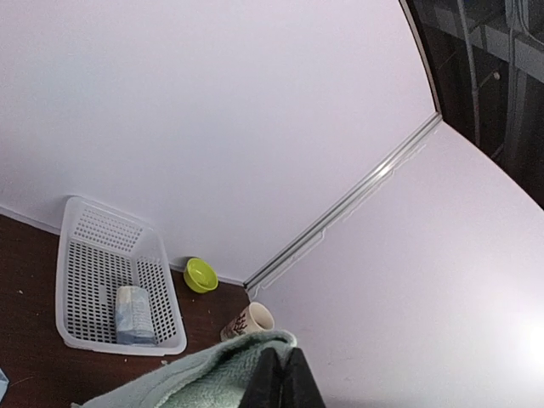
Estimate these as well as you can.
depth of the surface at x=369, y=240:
88.6 cm
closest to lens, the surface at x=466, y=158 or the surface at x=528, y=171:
The surface at x=466, y=158
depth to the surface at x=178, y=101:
51.6 cm
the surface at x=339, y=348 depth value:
81.3 cm
